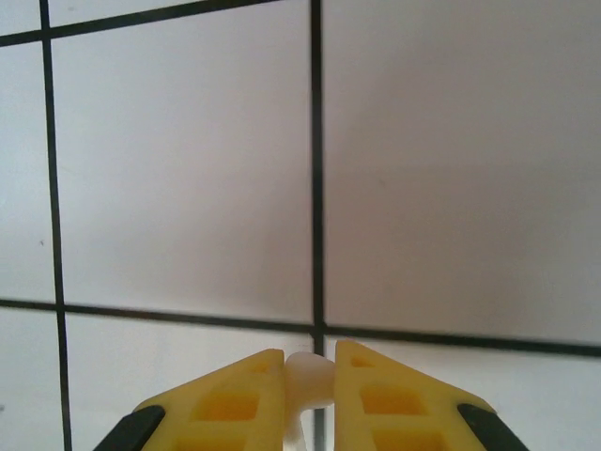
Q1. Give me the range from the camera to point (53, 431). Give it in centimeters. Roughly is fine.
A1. 14 centimeters

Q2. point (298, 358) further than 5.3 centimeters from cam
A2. yes

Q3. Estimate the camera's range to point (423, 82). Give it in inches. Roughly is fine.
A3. 4 inches

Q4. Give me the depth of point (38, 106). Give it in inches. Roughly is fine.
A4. 5 inches

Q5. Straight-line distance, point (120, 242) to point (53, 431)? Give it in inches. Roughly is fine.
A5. 3 inches

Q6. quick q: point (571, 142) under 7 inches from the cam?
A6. yes

